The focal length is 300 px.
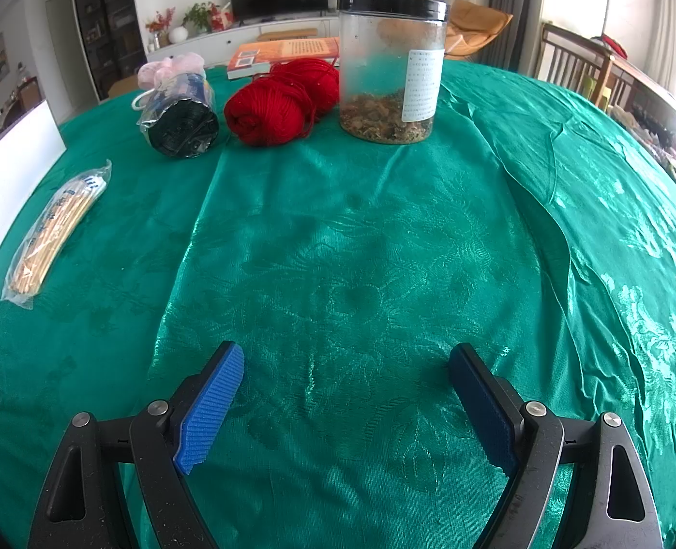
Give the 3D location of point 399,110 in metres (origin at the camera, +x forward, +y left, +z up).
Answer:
(0.195, -0.046, 0.122)

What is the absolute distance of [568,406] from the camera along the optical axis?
9.5cm

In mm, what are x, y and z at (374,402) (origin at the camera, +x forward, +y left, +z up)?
(107, -14, -49)

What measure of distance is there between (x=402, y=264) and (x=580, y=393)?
0.11 meters

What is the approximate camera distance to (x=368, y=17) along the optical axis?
0.14 m

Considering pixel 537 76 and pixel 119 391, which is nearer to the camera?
pixel 119 391

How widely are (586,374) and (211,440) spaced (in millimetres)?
163

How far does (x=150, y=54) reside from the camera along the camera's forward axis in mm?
1846

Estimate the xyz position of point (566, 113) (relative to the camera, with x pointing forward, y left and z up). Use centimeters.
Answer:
(30.8, -35.1, 24.5)

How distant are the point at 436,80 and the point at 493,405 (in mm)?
219

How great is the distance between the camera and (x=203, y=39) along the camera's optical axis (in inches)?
72.77

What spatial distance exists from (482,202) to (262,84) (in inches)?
7.04

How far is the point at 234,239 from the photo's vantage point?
16.0 centimetres

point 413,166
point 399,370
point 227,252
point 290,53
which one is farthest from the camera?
point 290,53

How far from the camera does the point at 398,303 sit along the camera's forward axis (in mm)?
133

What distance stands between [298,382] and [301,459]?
0.03 m

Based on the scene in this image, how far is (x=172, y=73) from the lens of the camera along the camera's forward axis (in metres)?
0.25

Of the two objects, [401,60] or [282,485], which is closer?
[282,485]

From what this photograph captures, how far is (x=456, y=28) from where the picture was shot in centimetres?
141.9

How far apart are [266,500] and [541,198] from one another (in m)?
0.24

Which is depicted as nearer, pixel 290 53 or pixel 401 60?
pixel 401 60

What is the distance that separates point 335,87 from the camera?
220 millimetres

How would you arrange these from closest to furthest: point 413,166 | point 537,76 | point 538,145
point 413,166
point 538,145
point 537,76
